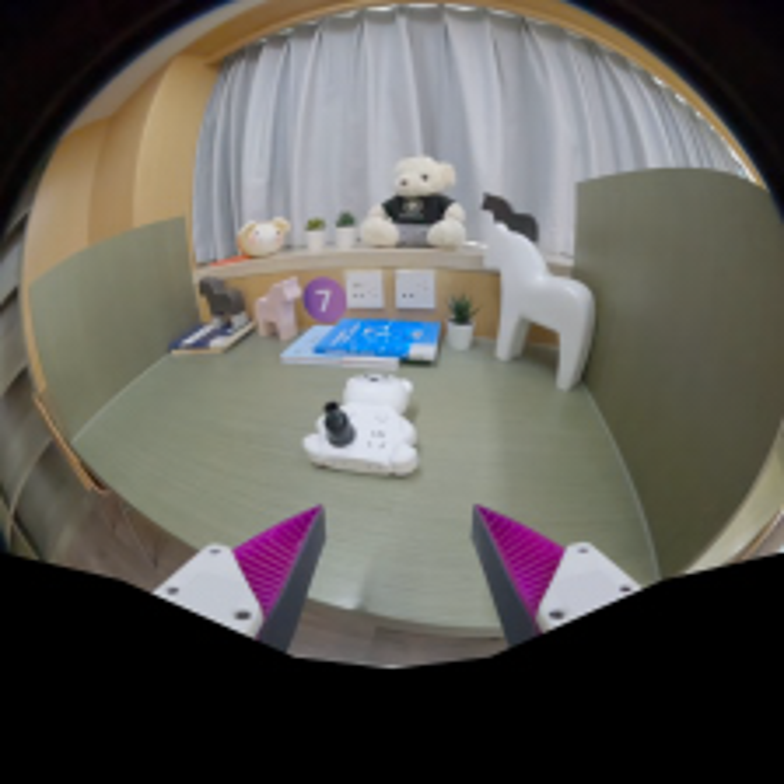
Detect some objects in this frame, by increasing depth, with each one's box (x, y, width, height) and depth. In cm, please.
black cylindrical object: [326, 402, 31, 46], 31.9 cm
white bear-shaped object: [304, 374, 116, 102], 34.9 cm
white horse figurine: [483, 220, 112, 168], 46.8 cm
small potted plant: [448, 294, 32, 56], 59.5 cm
blue book: [280, 326, 119, 45], 60.4 cm
blue book: [315, 318, 126, 46], 61.5 cm
cream plush toy: [360, 158, 106, 90], 61.7 cm
white wall socket: [396, 270, 42, 38], 63.7 cm
white wall socket: [346, 270, 39, 38], 66.0 cm
pink horse figurine: [256, 276, 45, 64], 67.2 cm
black horse figurine: [200, 276, 45, 50], 68.2 cm
blue book: [168, 322, 88, 35], 69.0 cm
small potted plant: [336, 210, 21, 38], 69.1 cm
purple round sign: [304, 276, 42, 46], 70.2 cm
cream plush toy: [238, 217, 52, 39], 71.1 cm
small potted plant: [304, 217, 22, 35], 74.1 cm

